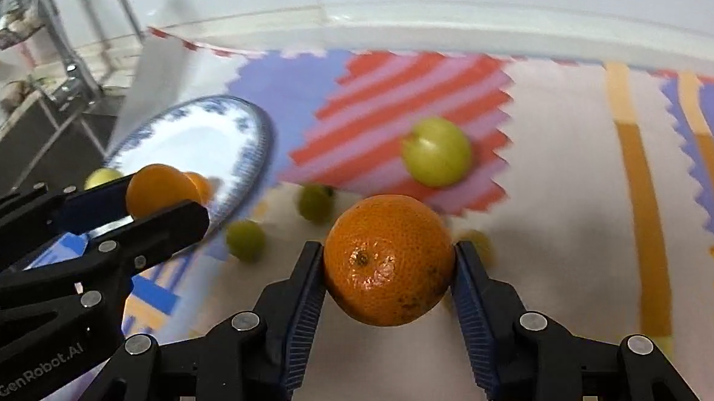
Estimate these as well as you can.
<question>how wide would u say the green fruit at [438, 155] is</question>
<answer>1.9 in wide.</answer>
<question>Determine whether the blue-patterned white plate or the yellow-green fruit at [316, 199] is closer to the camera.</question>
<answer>The yellow-green fruit is nearer.</answer>
